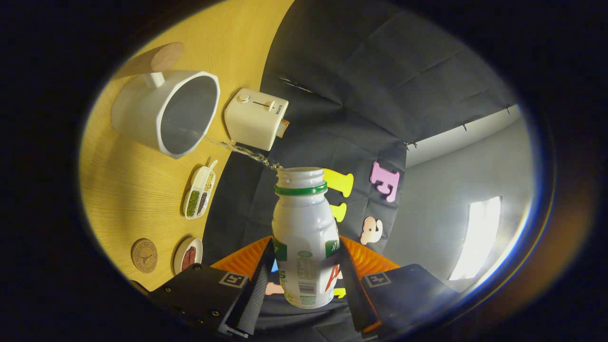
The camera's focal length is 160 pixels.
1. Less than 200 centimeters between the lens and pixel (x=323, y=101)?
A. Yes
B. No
A
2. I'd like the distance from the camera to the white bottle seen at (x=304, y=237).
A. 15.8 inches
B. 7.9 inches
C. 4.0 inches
C
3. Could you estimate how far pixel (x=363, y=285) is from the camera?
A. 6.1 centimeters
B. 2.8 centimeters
A
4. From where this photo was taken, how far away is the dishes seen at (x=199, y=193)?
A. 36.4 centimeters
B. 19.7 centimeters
A
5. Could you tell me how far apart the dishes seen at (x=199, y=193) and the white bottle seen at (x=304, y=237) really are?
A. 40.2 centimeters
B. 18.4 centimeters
A
